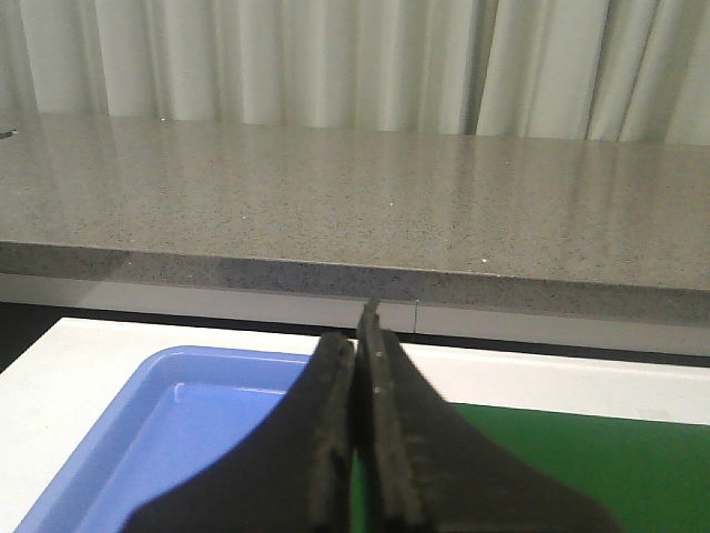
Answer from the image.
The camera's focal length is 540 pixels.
Input: distance the surface at (256, 109) and the surface at (385, 213)
No need to be exact.
Output: 22 inches
Input: distance the surface at (129, 122) and the surface at (505, 475)
No need to be exact.
Output: 49 inches
Input: distance the surface at (132, 441) and the surface at (401, 394)
No need to be exact.
Output: 18 inches
Input: Which is at a greater distance from the camera, the surface at (385, 213) or the surface at (256, 109)?
Output: The surface at (256, 109)
